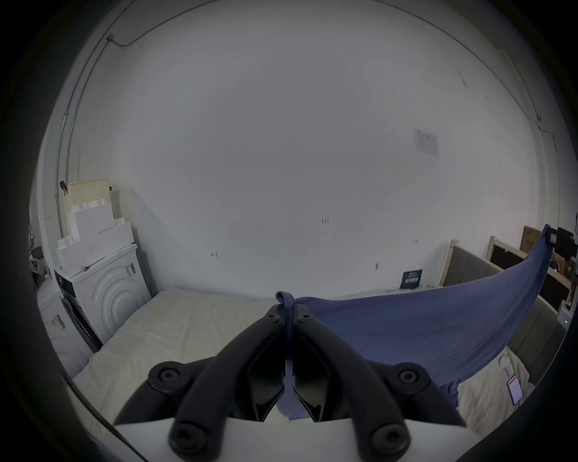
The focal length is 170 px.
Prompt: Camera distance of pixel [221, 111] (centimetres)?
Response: The depth is 73.7 cm.

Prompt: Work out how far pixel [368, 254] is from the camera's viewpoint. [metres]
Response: I'd estimate 0.916 m.

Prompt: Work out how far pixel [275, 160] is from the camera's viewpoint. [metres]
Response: Somewhere near 0.806 m.

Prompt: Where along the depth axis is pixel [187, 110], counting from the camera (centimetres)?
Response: The depth is 72.8 cm.

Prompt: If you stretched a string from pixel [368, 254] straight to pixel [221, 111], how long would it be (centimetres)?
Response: Around 116.0 cm, point to point.

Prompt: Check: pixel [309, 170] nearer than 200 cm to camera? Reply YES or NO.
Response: YES

